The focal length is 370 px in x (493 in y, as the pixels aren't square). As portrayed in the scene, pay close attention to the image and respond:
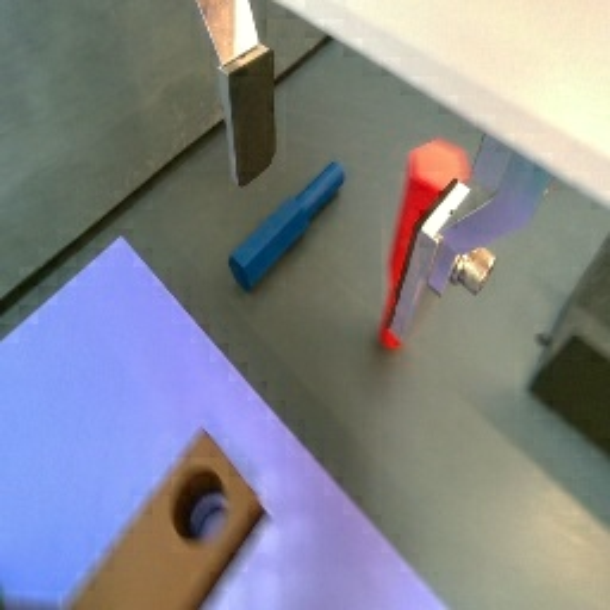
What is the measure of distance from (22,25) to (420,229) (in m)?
0.276

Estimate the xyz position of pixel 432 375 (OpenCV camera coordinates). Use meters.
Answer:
(0.080, 0.030, 0.220)

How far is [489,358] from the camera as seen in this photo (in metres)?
0.224

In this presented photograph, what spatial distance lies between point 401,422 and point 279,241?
0.372 ft

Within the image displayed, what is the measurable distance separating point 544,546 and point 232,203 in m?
0.247

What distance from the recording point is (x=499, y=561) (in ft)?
0.583

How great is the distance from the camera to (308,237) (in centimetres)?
26.8

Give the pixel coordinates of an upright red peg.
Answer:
[411, 239]

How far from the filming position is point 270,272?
0.254 m

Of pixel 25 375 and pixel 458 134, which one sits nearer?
pixel 25 375

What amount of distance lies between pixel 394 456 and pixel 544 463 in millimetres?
80

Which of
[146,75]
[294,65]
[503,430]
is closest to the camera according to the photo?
[503,430]

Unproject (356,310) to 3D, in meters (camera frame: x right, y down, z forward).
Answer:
(0.038, 0.002, 0.240)

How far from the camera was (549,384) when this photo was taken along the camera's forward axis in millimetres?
202

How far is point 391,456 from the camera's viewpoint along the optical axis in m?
0.200

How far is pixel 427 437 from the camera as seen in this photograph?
204 mm

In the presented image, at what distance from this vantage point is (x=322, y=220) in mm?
275

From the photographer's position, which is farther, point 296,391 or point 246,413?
point 296,391
